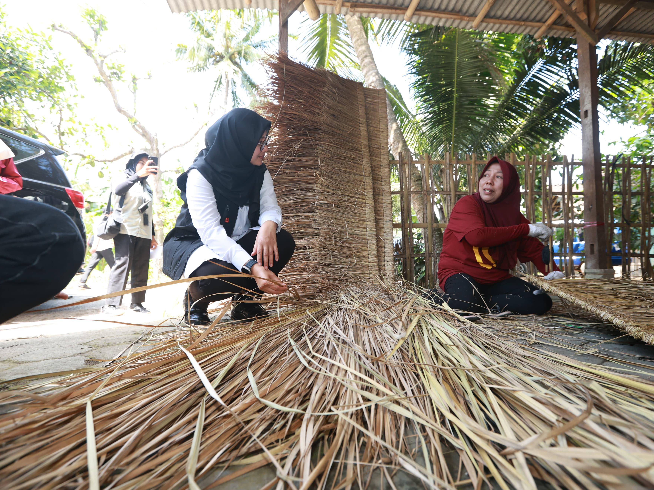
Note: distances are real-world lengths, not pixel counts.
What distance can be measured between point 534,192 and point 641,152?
222 inches

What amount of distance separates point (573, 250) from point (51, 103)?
33.2ft

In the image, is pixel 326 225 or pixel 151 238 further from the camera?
pixel 151 238

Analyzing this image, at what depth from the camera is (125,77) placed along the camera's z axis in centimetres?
1243

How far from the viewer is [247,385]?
96 centimetres

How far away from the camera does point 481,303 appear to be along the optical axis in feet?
7.48

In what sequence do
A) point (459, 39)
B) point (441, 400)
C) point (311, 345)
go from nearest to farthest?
1. point (441, 400)
2. point (311, 345)
3. point (459, 39)

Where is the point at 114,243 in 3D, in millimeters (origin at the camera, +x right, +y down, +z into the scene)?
(-2380, -17, 3891)

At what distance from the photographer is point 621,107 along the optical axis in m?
6.85

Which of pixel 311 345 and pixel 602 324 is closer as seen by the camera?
pixel 311 345

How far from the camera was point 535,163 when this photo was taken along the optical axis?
375 centimetres

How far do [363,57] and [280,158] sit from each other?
4321 mm

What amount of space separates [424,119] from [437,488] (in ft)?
21.6

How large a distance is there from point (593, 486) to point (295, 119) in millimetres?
2841

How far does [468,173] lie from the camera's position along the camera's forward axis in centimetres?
364

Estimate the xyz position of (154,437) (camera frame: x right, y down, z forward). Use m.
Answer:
(-0.38, 0.43, 0.77)

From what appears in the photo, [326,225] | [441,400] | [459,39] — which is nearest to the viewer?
[441,400]

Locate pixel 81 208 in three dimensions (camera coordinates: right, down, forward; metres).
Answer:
(-2.82, -0.42, 4.00)

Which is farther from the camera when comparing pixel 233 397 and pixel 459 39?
pixel 459 39

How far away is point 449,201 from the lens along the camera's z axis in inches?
143

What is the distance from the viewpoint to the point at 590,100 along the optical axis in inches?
135

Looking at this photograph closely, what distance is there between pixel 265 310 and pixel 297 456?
4.73 ft

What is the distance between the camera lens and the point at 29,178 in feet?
11.2
